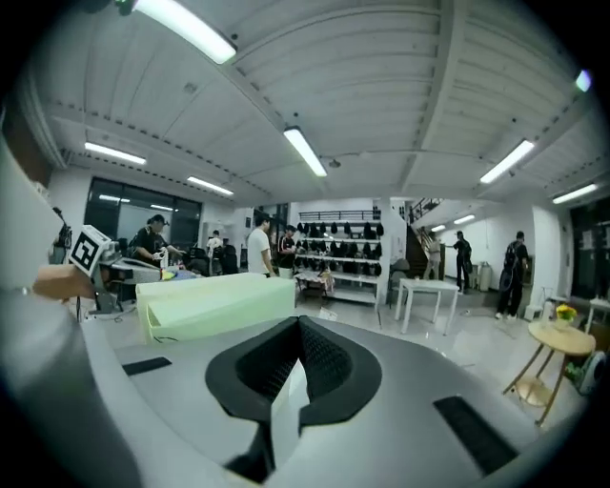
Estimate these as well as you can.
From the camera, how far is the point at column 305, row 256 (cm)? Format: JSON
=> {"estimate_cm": 339.0}
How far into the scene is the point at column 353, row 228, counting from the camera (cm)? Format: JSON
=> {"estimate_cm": 311.3}
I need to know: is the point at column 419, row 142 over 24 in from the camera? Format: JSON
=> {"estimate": true}
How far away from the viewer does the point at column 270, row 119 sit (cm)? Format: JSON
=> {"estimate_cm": 136.8}
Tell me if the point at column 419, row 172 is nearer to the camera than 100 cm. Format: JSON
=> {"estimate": false}
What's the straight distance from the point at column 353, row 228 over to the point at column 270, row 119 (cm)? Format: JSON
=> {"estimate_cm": 256.2}
